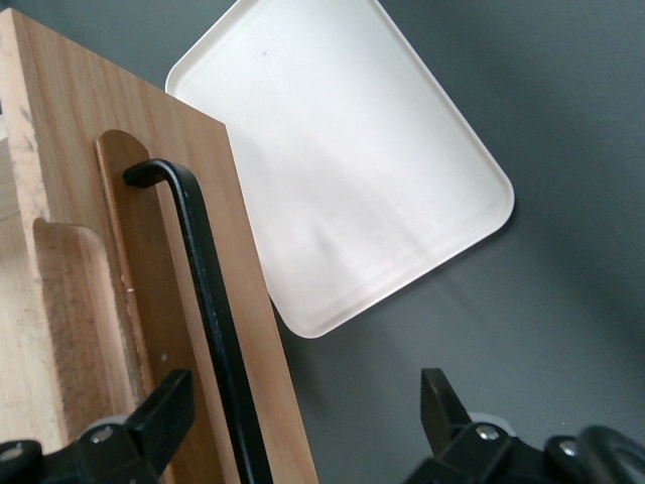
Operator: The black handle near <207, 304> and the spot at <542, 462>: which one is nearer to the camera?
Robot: the spot at <542, 462>
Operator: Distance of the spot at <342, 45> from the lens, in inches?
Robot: roughly 16.3 inches
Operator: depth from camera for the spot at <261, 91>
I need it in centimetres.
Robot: roughly 44.9 centimetres
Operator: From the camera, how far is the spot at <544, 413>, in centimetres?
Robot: roughly 34.5 centimetres
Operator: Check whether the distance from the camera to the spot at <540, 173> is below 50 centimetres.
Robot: yes
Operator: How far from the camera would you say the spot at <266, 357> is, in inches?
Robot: roughly 9.7 inches
